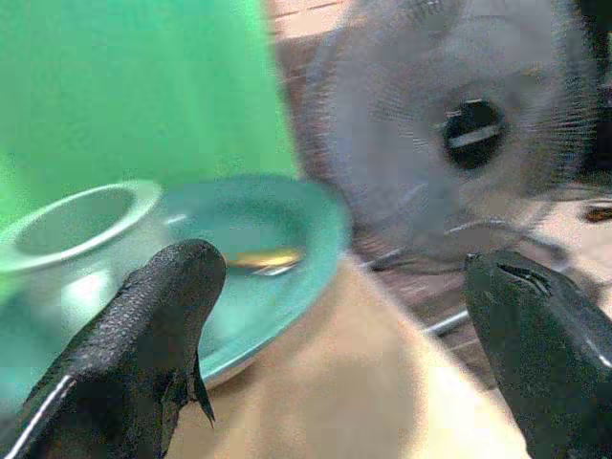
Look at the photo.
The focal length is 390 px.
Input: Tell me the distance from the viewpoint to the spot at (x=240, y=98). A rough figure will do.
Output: 38 cm
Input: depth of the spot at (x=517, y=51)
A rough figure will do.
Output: 49 cm
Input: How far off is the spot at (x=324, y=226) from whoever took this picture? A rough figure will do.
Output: 23 cm
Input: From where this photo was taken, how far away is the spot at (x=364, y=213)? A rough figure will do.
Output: 58 cm
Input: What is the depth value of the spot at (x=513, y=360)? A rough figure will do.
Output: 8 cm
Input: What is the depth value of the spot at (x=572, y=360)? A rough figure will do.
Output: 6 cm
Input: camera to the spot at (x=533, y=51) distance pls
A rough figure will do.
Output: 48 cm
